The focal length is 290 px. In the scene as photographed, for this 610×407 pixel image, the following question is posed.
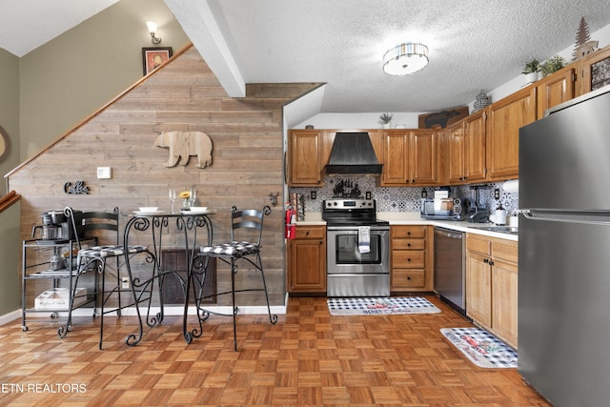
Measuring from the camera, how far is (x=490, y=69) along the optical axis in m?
2.83

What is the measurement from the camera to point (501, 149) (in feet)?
8.89

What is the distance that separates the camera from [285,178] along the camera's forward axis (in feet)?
10.8

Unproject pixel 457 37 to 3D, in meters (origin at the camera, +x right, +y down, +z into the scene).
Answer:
(1.17, -1.28, 2.25)

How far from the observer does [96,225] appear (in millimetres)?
2725

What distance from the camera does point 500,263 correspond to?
7.33 feet

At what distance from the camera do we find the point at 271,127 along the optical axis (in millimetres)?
2961

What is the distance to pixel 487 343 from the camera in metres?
2.30

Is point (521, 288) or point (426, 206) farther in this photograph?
point (426, 206)

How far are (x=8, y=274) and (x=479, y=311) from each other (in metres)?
4.36

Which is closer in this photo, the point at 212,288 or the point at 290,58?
the point at 290,58

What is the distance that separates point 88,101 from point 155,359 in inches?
153

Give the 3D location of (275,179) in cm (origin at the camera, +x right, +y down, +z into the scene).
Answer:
(-30, -24, 296)

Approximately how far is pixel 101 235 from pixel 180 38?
122 inches

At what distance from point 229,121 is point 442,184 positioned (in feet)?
9.23

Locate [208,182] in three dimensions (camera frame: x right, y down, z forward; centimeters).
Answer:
(-98, -21, 294)

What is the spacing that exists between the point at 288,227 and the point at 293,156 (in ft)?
3.82

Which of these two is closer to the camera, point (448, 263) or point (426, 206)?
point (448, 263)

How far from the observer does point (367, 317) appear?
2.83 metres

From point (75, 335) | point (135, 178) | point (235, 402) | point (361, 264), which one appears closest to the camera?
point (235, 402)

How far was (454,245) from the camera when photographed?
298cm

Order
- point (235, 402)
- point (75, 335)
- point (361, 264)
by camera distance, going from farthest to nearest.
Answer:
point (361, 264), point (75, 335), point (235, 402)

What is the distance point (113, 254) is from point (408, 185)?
3366mm
